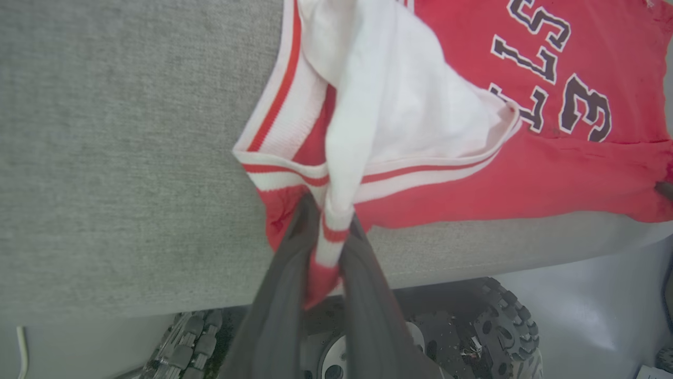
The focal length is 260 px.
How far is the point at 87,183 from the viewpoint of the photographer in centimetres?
9.4

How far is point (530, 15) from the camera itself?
166mm

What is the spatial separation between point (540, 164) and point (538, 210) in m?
0.037

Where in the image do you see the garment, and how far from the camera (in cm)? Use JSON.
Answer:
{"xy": [526, 173], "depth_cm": 17.0}

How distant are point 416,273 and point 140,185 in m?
0.164

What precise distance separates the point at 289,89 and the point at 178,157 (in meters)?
0.053

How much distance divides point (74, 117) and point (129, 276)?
6.6 cm

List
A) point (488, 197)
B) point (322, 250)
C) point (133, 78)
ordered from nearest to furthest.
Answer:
1. point (322, 250)
2. point (133, 78)
3. point (488, 197)

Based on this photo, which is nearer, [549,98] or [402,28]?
[402,28]

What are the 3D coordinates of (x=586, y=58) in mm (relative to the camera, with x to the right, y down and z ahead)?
(198, -96, 193)

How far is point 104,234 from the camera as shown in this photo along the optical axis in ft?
0.327

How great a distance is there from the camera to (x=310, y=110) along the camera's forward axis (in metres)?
0.109

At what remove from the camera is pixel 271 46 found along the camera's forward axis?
0.371 ft

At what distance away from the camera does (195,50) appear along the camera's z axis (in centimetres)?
10.3

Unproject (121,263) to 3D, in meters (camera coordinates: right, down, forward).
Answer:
(-0.088, 0.035, 0.104)

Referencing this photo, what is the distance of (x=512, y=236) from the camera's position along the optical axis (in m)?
0.203

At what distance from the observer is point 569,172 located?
18.4cm

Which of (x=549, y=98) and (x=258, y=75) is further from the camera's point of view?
(x=549, y=98)
